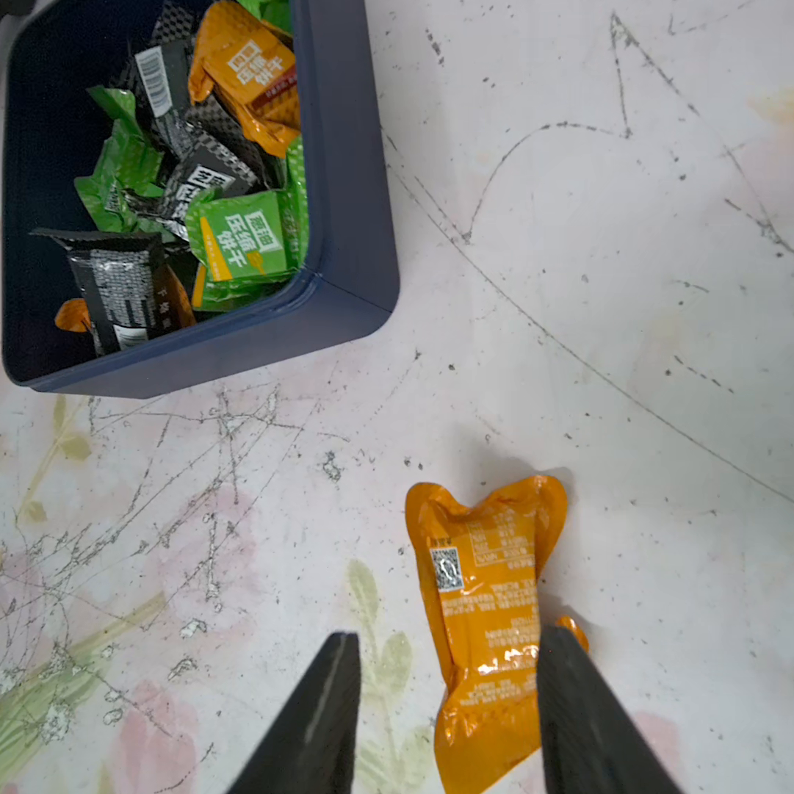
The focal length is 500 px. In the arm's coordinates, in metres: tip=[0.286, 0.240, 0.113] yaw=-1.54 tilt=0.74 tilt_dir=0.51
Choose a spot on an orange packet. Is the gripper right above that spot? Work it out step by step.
Orange packet: at (485, 545)
Going straight down, the gripper lands at: (532, 583)
Gap right in the image ≈ -0.015 m
Gap up in the image ≈ 0.011 m
Image right, in the arm's axes = (cos(yaw), sin(yaw)) = (cos(-1.54), sin(-1.54)) = (0.031, -1.000)
Image up, in the arm's axes = (-sin(yaw), cos(yaw)) = (1.000, 0.031)
Move = gap right · image right + gap up · image up = -0.015 · (0.031, -1.000) + 0.011 · (1.000, 0.031) = (0.011, 0.015) m
Goal = tip + move = (0.286, 0.240) + (0.011, 0.015) = (0.297, 0.255) m
Length of the move = √(0.011² + 0.015²) = 0.019 m
Lined up (within 0.02 m)? 0.019 < 0.02, so yes
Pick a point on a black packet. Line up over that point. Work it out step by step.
Black packet: at (128, 285)
Going straight down, the gripper lands at: (532, 583)
Gap right in the image ≈ -0.168 m
Gap up in the image ≈ 0.107 m
Image right, in the arm's axes = (cos(yaw), sin(yaw)) = (cos(-1.54), sin(-1.54)) = (0.031, -1.000)
Image up, in the arm's axes = (-sin(yaw), cos(yaw)) = (1.000, 0.031)
Move = gap right · image right + gap up · image up = -0.168 · (0.031, -1.000) + 0.107 · (1.000, 0.031) = (0.102, 0.171) m
Goal = tip + move = (0.286, 0.240) + (0.102, 0.171) = (0.388, 0.411) m
Length of the move = √(0.102² + 0.171²) = 0.199 m
Lined up to begin with (within 0.02 m)? 0.199 ≥ 0.02, so no
